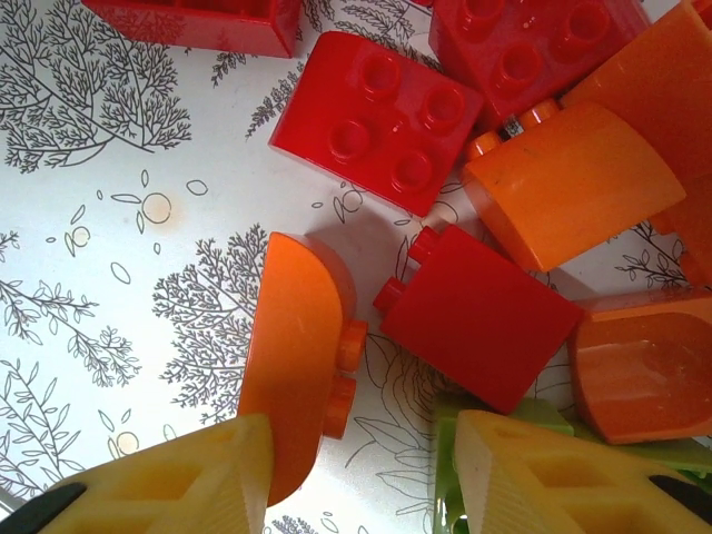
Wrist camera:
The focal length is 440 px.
The gripper-frame move from the fingertips to the curved orange brick at <295, 356> is 1.5 cm left, 1.5 cm up and 0.6 cm forward.
The straight-line distance between the gripper tips and the light green brick at <445, 478> is 2.6 cm.
